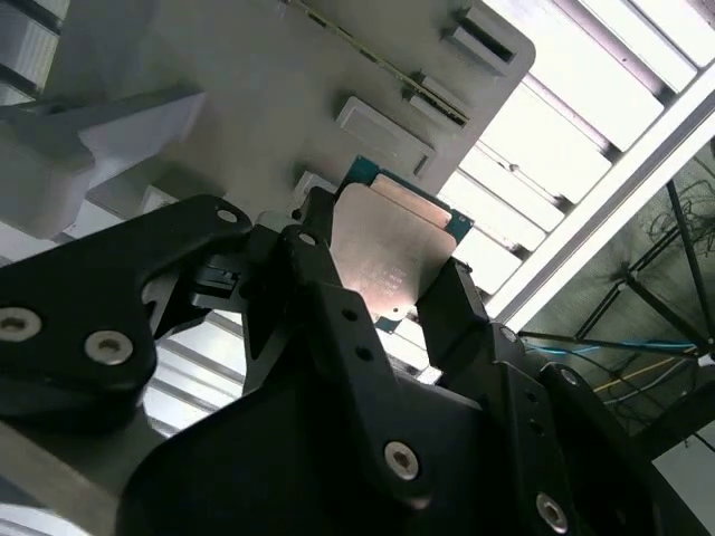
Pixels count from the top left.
Input: Tell me if the spot at (335, 135) is beyond 10 cm from the camera. Return a boolean.
Output: True
Input: Depth of the spot at (655, 336) from the viewer? Report lengths in cm.
Output: I'd say 131.6 cm.
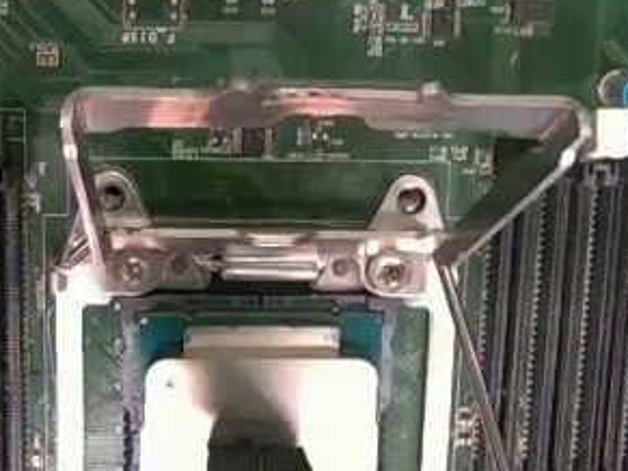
Input: Tell me if the spot at (542, 307) is beyond 30 cm from the camera. Return a boolean.
Output: False
Input: Depth of the spot at (162, 264) from the viewer? Report lengths in cm.
Output: I'd say 15.5 cm.
